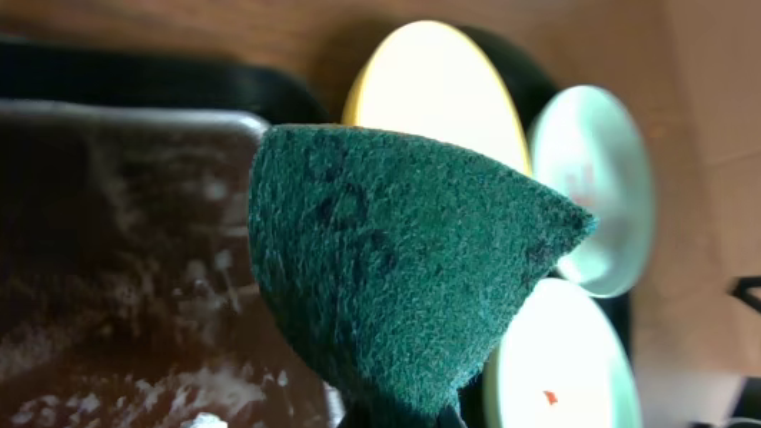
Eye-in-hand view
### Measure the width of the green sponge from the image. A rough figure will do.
Roughly 6 centimetres.

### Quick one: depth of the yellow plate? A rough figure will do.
Roughly 29 centimetres.

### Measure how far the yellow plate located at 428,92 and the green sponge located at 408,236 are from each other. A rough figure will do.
Roughly 24 centimetres.

